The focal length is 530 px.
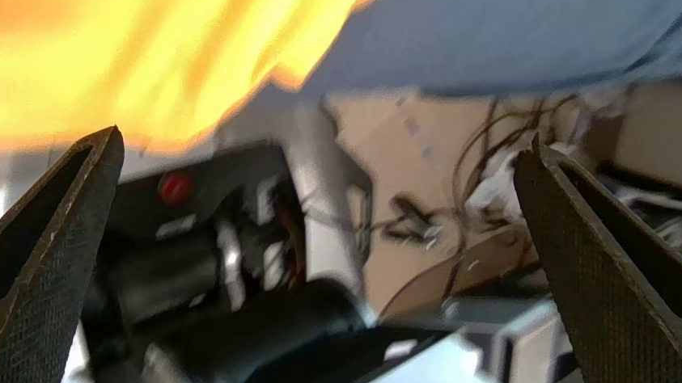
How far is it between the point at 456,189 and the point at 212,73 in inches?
41.58

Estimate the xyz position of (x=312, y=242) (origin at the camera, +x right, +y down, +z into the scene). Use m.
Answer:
(-0.037, 0.062, 0.654)

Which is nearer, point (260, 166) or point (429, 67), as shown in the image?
point (429, 67)

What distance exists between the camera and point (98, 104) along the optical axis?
14.9 centimetres

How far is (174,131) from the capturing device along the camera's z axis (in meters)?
0.172

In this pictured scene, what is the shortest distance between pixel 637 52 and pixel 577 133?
106.8cm

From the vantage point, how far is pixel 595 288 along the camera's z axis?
0.334ft

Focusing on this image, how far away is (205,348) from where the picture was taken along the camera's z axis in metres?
0.381

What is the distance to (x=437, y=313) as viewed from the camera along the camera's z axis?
1.310 ft

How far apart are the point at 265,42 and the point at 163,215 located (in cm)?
39.3

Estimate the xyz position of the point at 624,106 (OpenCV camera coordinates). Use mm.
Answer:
(634, -195, 1272)

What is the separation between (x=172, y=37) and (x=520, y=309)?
339 millimetres

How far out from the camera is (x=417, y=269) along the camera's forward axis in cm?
120.4

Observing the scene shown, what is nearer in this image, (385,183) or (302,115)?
(302,115)

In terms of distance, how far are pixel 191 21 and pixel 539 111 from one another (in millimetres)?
1191

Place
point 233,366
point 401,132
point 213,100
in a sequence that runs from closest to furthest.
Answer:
point 213,100
point 233,366
point 401,132

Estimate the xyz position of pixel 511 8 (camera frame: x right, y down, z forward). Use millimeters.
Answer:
(75, -82, 245)

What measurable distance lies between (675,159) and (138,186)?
1150 mm

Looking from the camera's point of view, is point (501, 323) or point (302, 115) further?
point (302, 115)

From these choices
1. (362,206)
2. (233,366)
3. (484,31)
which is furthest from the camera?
(362,206)

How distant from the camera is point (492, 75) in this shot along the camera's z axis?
0.294 m

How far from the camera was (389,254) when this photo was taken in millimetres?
1126

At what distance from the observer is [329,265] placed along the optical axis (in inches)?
26.79
